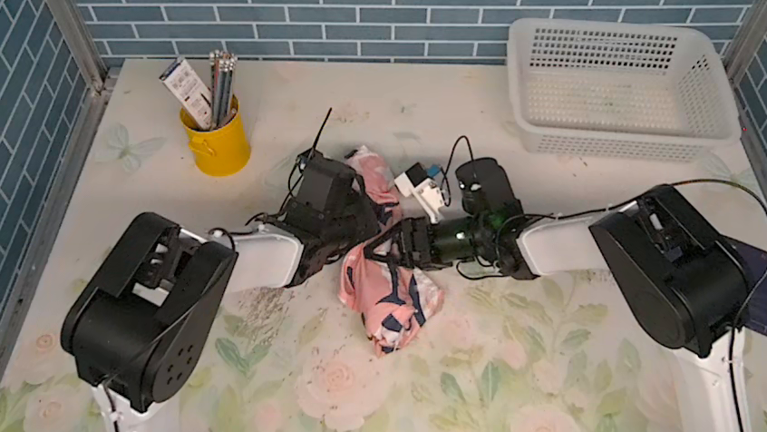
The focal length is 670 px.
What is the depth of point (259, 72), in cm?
123.9
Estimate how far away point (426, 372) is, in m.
0.88
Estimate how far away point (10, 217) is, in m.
1.00
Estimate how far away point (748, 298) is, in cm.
57.7
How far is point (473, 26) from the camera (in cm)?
118.0
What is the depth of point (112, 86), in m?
1.22
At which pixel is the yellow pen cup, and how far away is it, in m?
(221, 150), 1.023 m
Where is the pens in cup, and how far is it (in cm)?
(221, 66), 100.1 cm
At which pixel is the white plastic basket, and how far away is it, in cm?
(595, 90), 121.4 cm
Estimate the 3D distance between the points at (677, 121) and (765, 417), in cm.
49.2
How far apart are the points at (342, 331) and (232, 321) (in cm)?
15.3
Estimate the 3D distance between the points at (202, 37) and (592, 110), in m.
0.71
